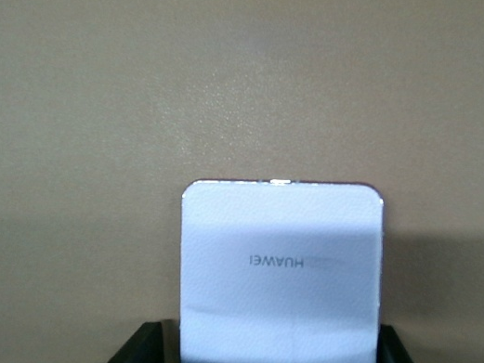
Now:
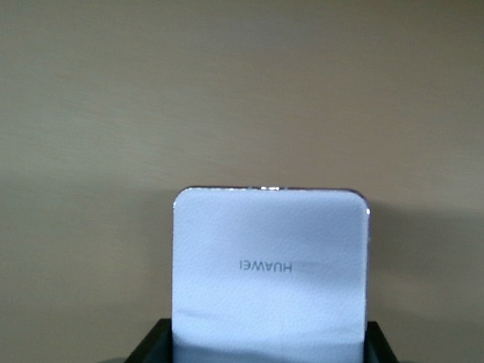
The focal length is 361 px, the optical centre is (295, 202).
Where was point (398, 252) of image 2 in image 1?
out of view
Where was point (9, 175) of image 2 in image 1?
out of view
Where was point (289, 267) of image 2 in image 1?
moved
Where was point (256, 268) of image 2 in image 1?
moved
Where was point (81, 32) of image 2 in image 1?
out of view
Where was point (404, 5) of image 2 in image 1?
out of view
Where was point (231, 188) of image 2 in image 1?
moved
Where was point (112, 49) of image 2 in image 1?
out of view
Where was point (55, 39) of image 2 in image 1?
out of view
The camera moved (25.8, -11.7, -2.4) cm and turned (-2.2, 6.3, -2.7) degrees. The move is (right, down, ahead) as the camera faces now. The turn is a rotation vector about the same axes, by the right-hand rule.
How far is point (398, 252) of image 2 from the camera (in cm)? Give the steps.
Match in image 1: out of view, so can't triangulate
Estimated depth ≈ 18.0 cm
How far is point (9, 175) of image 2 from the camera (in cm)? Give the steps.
Match in image 1: out of view, so can't triangulate
Estimated depth ≈ 17.0 cm
